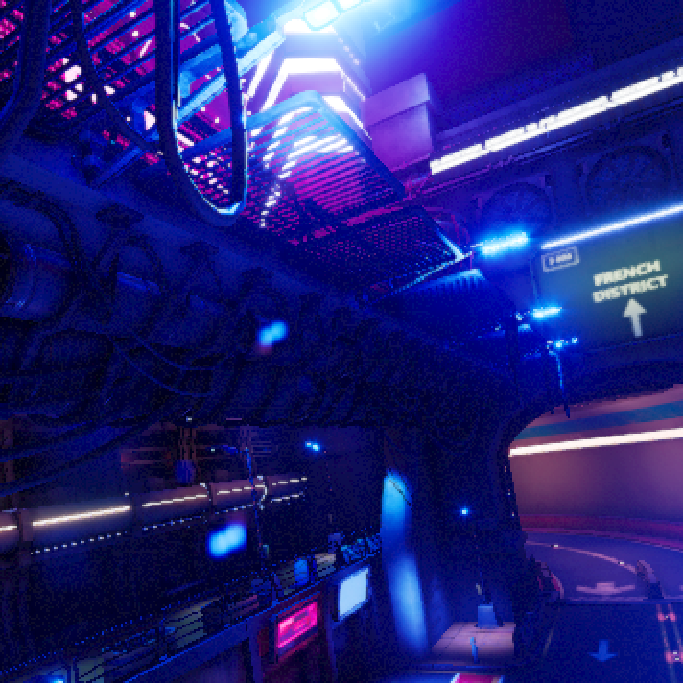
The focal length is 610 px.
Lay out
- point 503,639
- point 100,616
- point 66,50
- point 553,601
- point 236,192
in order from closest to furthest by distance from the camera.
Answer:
1. point 236,192
2. point 66,50
3. point 100,616
4. point 503,639
5. point 553,601

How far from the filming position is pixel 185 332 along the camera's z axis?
359 inches

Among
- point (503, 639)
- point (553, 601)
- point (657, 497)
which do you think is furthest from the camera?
point (657, 497)

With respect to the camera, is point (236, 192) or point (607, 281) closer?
point (236, 192)

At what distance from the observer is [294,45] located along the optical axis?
130 feet

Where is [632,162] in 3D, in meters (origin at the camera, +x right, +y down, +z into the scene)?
(14.24, -8.66, 35.08)

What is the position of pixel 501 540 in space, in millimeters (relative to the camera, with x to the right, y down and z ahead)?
(8024, 10405, 32029)

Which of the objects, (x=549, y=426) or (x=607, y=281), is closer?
(x=607, y=281)

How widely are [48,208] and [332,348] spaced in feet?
23.9

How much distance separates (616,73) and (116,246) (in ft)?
120

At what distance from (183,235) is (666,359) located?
29.1 meters

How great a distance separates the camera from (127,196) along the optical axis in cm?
667

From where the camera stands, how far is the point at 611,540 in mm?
53308

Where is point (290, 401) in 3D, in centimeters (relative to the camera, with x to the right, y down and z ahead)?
(-126, 147, 1422)

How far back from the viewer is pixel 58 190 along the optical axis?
6.04 meters

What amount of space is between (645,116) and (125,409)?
33.0 meters

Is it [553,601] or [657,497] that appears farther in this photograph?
[657,497]

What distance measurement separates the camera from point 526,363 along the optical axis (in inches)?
1158

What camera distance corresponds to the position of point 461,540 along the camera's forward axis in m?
32.9

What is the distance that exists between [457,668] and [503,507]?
36.6 ft

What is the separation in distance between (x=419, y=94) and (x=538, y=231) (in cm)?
1074

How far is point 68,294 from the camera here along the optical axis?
695 cm

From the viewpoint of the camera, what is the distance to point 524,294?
33741 millimetres
